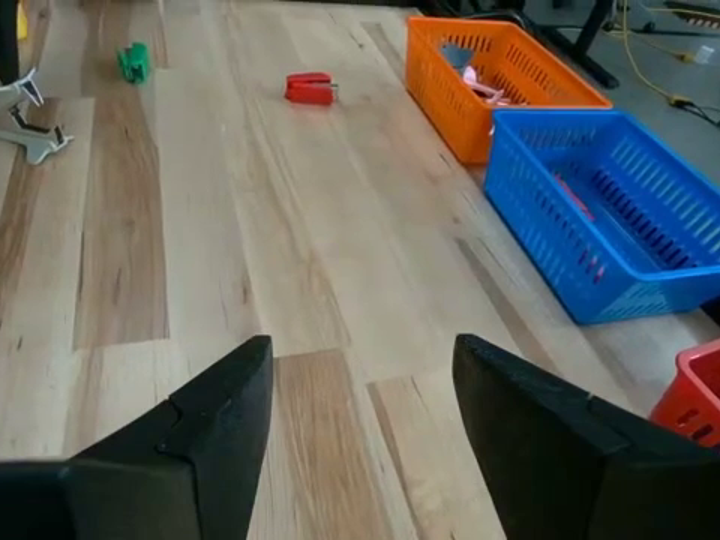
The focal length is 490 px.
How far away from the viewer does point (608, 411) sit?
72 mm
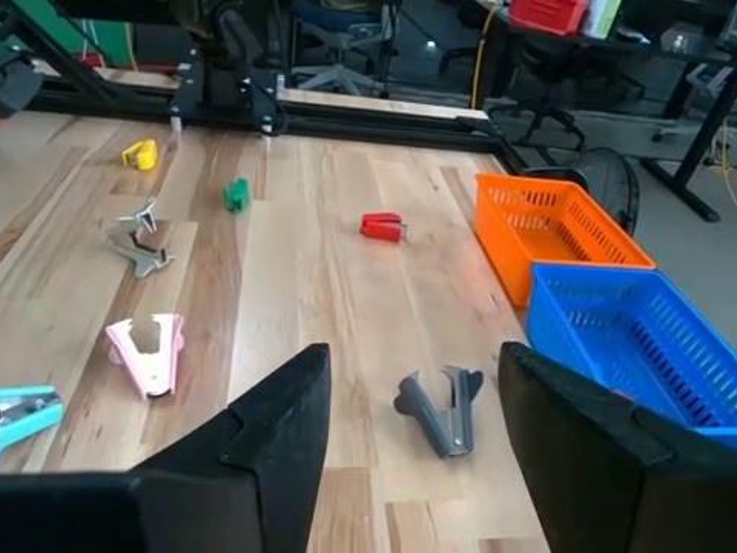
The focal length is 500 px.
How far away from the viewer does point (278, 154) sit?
592 mm
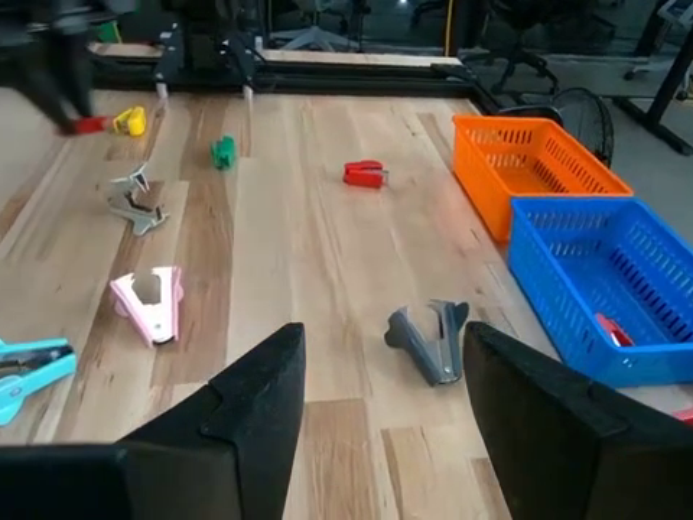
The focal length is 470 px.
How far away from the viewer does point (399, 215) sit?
431 mm
